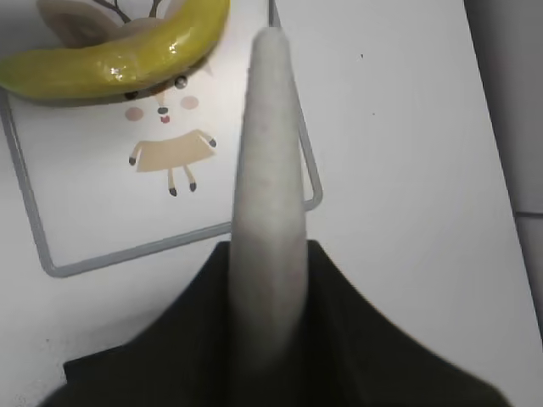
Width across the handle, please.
1.7cm
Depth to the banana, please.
29.4cm
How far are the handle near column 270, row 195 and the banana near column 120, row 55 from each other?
24.2cm
